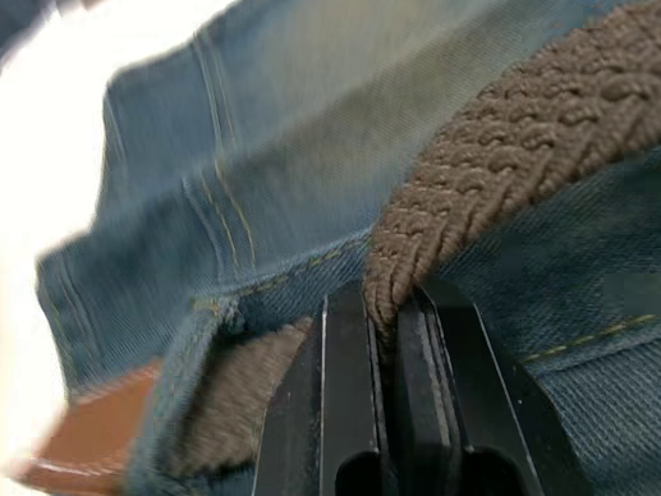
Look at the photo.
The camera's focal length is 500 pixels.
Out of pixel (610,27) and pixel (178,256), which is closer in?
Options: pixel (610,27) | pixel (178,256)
pixel (610,27)

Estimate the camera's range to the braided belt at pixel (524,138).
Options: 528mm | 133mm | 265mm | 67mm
67mm

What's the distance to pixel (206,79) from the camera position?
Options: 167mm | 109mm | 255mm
255mm

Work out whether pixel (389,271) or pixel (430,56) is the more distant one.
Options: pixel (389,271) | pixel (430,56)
pixel (430,56)

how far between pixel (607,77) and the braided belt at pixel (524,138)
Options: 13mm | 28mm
13mm

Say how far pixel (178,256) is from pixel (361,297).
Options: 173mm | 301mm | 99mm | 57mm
99mm

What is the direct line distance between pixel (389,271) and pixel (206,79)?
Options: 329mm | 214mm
214mm

